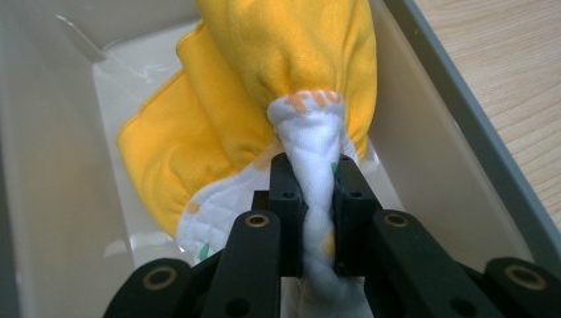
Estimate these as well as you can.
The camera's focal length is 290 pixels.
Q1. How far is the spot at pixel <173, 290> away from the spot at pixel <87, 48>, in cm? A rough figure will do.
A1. about 22 centimetres

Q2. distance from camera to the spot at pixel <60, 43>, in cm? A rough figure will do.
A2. about 18 centimetres

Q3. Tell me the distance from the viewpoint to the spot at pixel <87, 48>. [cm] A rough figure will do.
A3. about 20 centimetres

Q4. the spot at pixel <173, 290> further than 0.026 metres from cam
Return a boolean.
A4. true

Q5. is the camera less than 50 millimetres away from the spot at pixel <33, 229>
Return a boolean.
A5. false

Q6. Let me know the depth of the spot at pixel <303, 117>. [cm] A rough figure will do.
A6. about 9 centimetres

